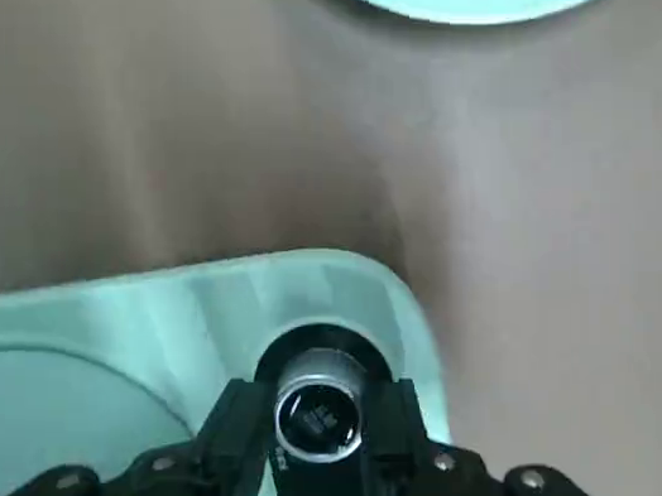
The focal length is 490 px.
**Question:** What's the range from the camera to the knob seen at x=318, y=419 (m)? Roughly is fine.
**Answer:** 0.16 m

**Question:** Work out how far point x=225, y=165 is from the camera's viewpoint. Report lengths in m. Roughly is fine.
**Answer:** 0.22 m

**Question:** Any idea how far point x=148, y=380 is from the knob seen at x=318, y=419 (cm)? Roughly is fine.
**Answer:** 7 cm

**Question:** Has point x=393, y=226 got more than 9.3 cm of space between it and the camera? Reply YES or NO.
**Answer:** YES

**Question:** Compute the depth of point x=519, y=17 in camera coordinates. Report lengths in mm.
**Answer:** 174 mm

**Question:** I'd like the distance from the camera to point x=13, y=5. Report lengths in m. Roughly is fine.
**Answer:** 0.22 m

